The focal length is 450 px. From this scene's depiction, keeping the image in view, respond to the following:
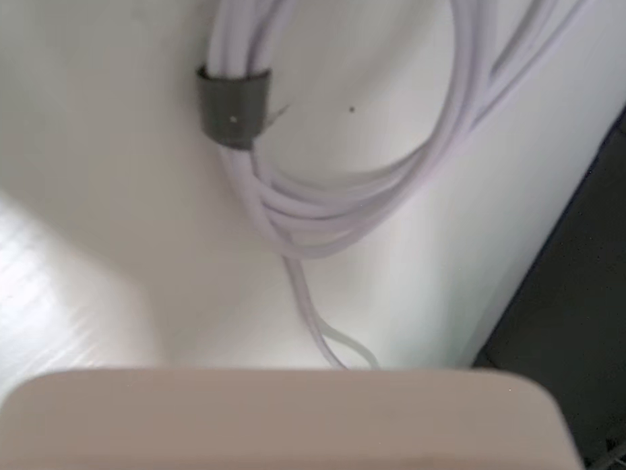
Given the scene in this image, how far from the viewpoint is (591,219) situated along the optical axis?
0.256m

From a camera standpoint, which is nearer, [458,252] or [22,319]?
[22,319]

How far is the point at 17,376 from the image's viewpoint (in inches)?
4.71

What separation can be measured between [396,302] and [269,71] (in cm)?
14.7

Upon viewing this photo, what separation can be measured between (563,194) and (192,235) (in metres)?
0.211

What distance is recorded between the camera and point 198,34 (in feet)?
0.316

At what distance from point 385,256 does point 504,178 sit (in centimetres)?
6.5

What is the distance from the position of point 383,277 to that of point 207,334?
0.271ft

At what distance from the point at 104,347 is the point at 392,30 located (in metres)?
0.118

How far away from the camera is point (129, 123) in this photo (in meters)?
0.098

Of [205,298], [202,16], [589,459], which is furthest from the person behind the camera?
[589,459]

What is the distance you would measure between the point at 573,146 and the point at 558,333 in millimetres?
118

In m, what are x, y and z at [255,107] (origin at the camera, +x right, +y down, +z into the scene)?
(-0.013, -0.026, 0.100)

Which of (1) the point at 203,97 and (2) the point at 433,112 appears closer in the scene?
(1) the point at 203,97

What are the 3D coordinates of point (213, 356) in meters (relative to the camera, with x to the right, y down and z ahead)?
(-0.038, 0.043, 0.166)

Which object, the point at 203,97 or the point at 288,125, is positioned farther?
the point at 288,125

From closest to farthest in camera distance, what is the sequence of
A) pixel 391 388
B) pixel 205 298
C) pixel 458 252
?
pixel 391 388 → pixel 205 298 → pixel 458 252

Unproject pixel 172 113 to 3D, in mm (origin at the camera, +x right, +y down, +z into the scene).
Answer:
(-32, -26, 103)

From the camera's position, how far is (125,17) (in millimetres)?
86

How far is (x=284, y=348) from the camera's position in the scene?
0.624 ft

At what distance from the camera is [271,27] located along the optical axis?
97mm

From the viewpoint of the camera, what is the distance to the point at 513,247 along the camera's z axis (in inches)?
10.32

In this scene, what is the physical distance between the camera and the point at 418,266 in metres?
0.213
